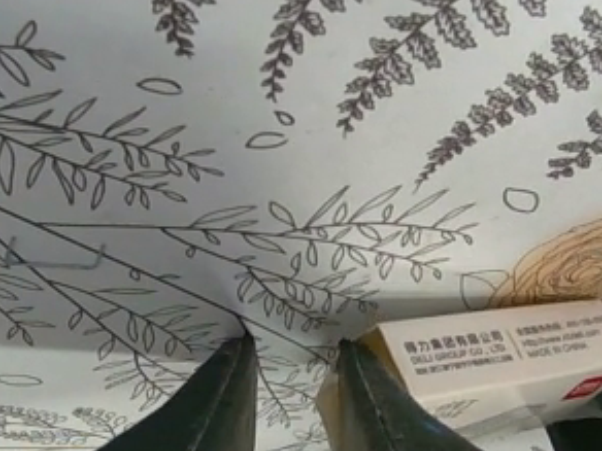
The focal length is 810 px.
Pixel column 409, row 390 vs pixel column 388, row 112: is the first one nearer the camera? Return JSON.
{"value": false}
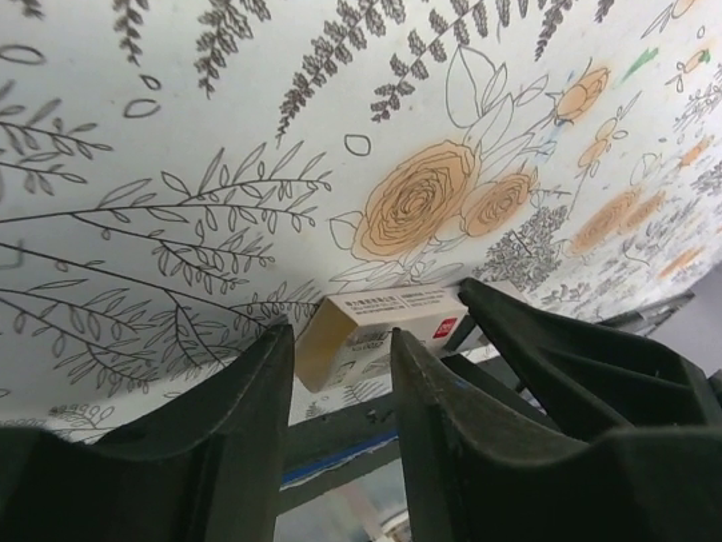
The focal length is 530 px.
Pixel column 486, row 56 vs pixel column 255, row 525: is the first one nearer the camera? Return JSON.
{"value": false}
